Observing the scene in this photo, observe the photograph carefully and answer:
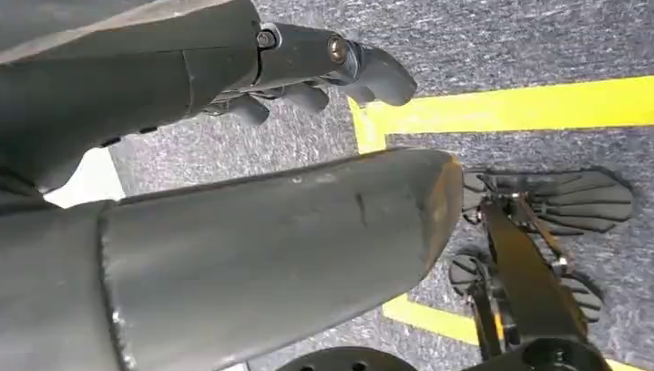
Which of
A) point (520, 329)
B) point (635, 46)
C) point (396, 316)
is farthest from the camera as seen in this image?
point (396, 316)

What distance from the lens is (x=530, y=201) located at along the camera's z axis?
1.653 ft

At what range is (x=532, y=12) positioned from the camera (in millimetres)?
444

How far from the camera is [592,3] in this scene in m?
0.412

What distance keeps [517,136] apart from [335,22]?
0.305 metres

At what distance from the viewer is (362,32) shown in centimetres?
57.4

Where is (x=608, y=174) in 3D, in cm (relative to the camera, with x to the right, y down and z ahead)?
(32.4, -1.2, 45.6)

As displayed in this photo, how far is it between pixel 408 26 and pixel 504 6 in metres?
0.119

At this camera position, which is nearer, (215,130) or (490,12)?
(490,12)

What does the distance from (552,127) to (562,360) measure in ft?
1.017

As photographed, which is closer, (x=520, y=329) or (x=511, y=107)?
(x=520, y=329)

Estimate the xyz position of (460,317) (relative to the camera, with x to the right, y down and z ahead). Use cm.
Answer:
(22.1, 22.0, 64.7)

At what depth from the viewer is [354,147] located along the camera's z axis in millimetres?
662

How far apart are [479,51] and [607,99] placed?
0.149 metres

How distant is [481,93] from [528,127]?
7.1 centimetres

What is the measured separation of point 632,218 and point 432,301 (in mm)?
318

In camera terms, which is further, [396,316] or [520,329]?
[396,316]

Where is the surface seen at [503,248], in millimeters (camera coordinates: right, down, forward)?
(173, 62, 386)

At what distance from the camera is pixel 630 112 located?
1.397 ft

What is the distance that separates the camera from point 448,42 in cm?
50.7

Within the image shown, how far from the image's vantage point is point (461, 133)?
0.538 metres

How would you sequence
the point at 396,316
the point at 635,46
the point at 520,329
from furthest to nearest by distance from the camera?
the point at 396,316, the point at 635,46, the point at 520,329

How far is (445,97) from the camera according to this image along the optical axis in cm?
53.5
